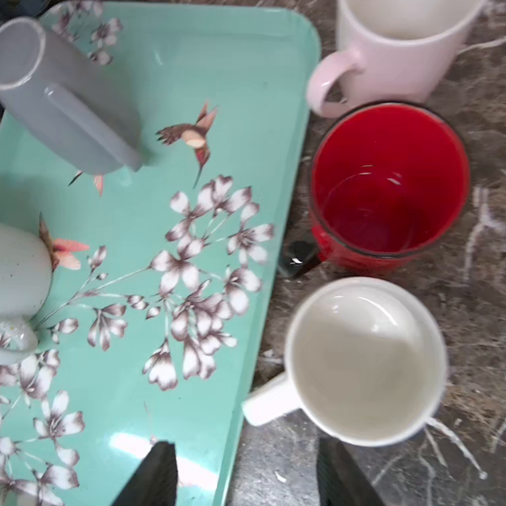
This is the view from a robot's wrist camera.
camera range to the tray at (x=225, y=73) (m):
0.32
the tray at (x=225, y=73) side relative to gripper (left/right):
left
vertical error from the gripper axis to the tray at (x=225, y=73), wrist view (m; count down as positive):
-0.10
